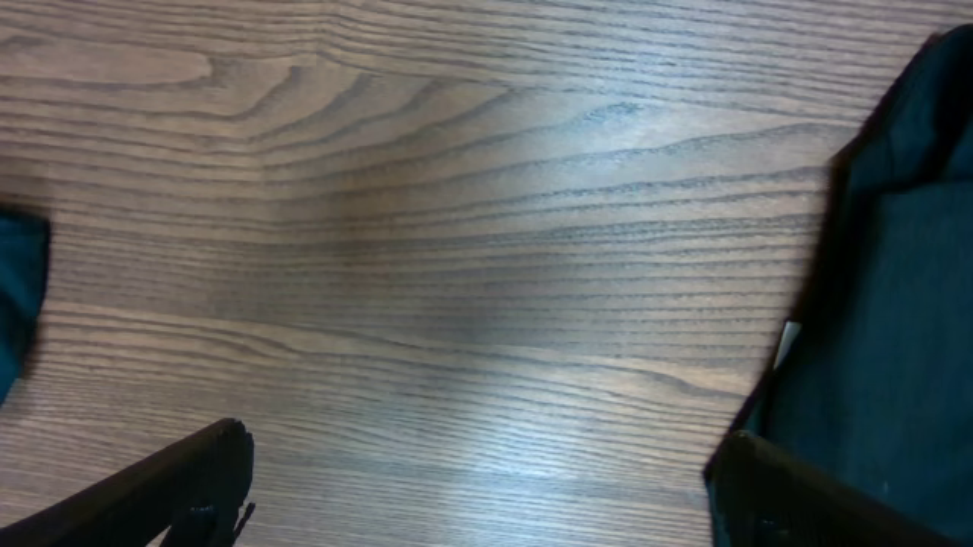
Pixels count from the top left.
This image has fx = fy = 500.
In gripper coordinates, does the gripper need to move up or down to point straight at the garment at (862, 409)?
down
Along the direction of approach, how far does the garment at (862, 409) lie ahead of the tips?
11.2 centimeters
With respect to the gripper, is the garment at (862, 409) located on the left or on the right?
right
